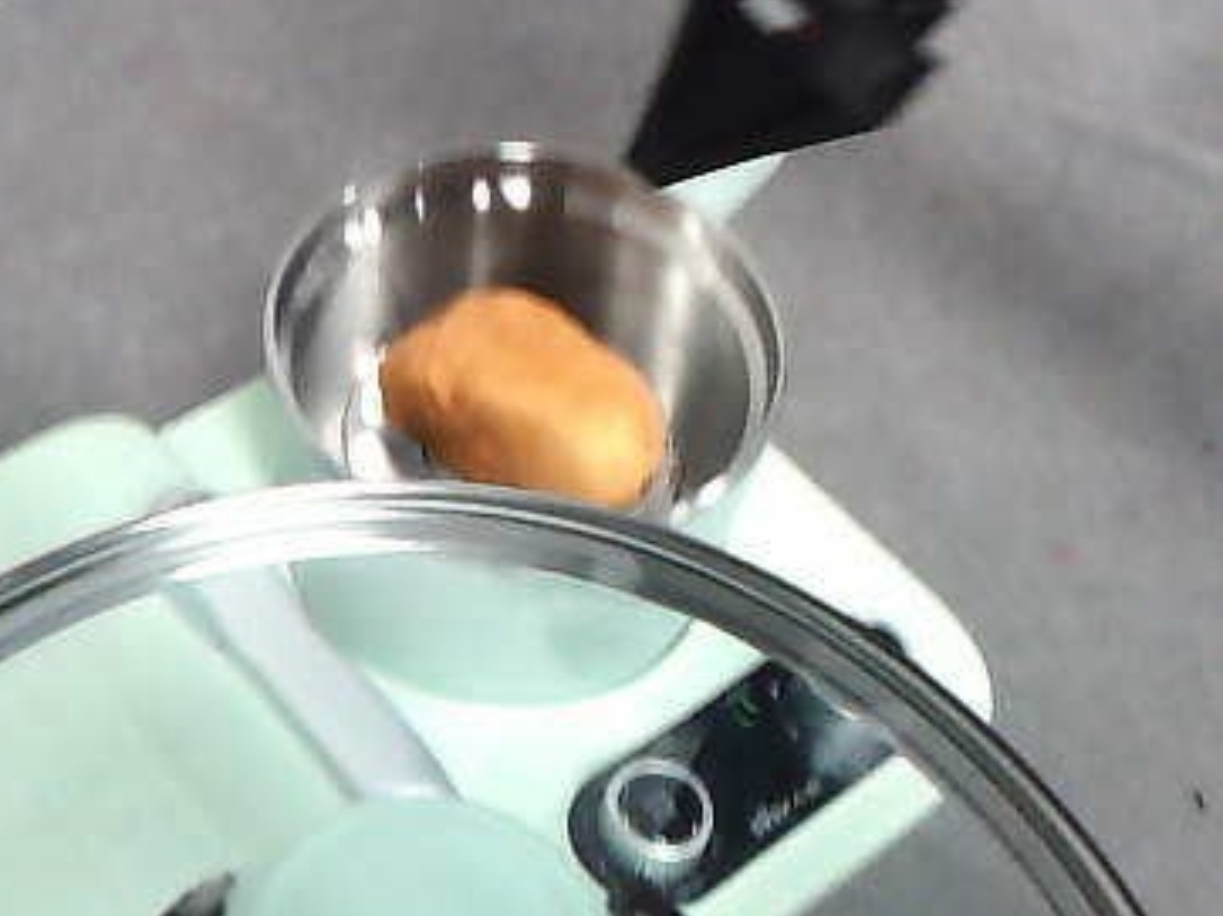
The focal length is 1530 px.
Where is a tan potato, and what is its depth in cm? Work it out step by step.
Pixel: (508, 393)
Opposite edges: (424, 323), (636, 496)
Apparent size = sqrt((636 - 424)^2 + (496 - 323)^2) = 274 px
Actual size: about 8.7 cm
Depth = focal length * actual size / apparent size = 1530 * 8.7 / 274 = 48.6 cm
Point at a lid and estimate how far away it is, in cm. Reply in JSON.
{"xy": [126, 725], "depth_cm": 43.8}
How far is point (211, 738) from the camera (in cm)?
43.7
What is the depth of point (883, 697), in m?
0.168
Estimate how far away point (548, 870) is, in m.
0.115
